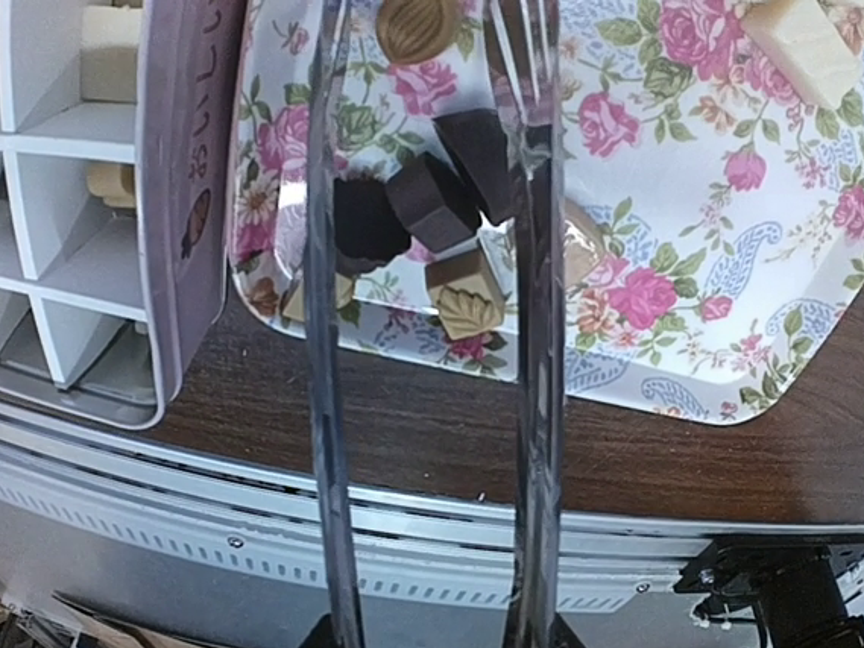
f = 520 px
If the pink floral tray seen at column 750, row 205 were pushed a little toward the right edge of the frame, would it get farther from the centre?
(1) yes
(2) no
1
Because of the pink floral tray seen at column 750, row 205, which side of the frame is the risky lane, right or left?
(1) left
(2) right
2
